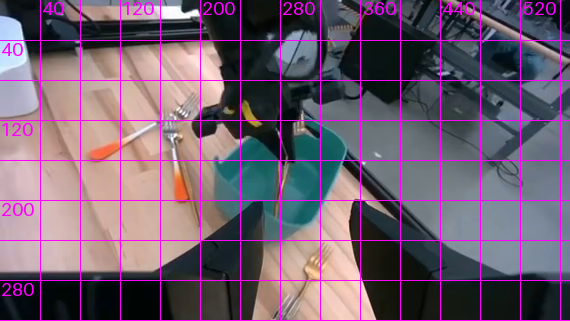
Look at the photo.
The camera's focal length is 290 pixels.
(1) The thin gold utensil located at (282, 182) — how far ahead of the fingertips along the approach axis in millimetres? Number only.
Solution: 293
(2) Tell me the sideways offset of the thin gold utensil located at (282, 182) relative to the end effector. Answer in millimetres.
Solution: 11 to the left
